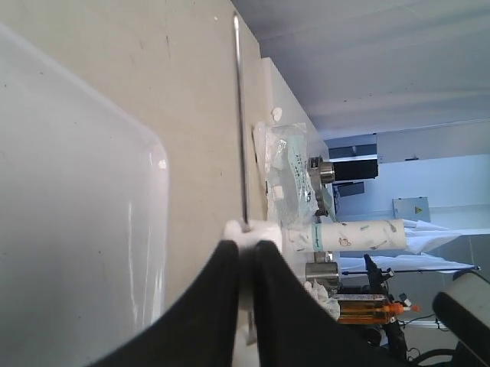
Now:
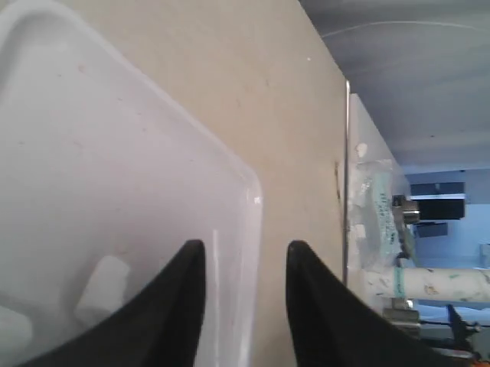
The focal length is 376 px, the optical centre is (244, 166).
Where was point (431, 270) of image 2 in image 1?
[344, 223]
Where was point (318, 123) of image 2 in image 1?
[231, 86]
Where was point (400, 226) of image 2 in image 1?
[317, 186]
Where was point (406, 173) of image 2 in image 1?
[325, 138]
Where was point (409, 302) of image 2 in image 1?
[330, 255]
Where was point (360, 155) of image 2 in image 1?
[276, 119]
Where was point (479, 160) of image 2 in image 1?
[387, 121]
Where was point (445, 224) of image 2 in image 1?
[362, 183]
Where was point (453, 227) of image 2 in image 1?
[369, 185]
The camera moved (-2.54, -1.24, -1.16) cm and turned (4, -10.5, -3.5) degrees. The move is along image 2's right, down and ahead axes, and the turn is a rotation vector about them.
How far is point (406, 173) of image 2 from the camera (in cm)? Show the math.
In image 1: (325, 138)
Lens distortion: small
Corrected for the turn = (325, 138) rotated by (-4, 10.5, 3.5) degrees = (402, 171)
Parallax in x = 402 - 406 = -4 px, too small to triangulate
Depth by eye ≈ 185.5 cm
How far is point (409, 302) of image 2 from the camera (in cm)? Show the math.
In image 1: (330, 255)
Lens distortion: small
Corrected for the turn = (330, 255) rotated by (-4, 10.5, 3.5) degrees = (402, 297)
Parallax in x = 402 - 409 = -7 px, too small to triangulate
Depth by eye ≈ 114.9 cm
